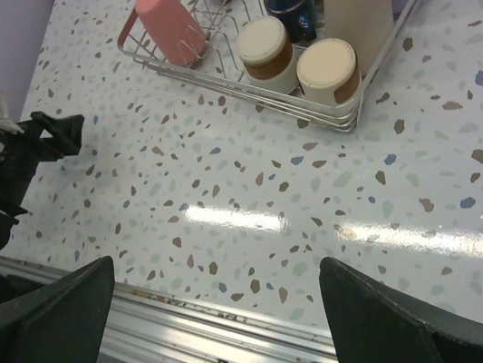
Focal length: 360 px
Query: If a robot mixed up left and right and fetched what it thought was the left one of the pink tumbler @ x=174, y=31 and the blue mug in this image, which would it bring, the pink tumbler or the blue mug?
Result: the blue mug
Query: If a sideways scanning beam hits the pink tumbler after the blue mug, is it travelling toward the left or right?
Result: left
